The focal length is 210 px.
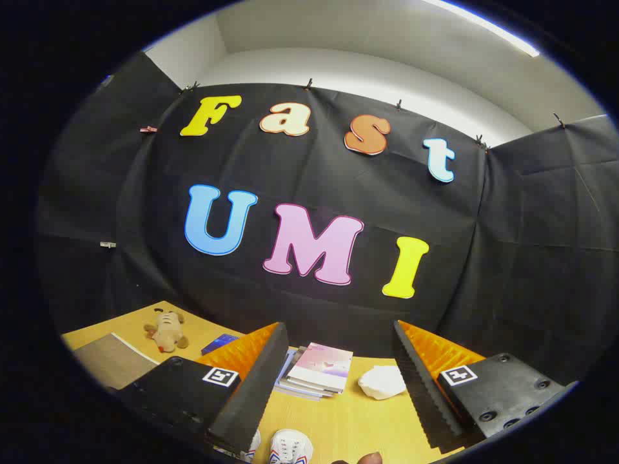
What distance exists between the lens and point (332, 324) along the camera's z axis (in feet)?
2.533

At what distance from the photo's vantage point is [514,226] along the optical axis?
1.967 feet

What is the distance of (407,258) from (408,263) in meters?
0.021

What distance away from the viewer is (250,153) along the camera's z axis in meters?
0.863

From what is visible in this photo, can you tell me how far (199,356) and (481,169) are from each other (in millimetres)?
1537

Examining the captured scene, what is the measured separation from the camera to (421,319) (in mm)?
743

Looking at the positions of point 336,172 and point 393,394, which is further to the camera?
point 336,172

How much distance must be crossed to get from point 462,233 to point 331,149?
71.9cm

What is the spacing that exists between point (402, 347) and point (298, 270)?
2.345ft

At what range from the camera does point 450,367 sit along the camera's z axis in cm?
6.2

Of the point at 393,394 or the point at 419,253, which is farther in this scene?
the point at 419,253

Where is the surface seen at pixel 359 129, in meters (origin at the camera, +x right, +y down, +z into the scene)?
(0.205, -0.534, 0.833)

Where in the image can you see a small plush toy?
(166, 330)

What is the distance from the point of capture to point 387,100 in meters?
0.890

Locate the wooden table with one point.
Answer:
(351, 419)

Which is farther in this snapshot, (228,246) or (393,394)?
(228,246)

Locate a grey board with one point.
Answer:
(112, 361)

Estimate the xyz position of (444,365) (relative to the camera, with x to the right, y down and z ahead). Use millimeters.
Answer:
(61, 74, 65)

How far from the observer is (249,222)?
835mm

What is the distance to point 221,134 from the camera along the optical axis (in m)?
0.887
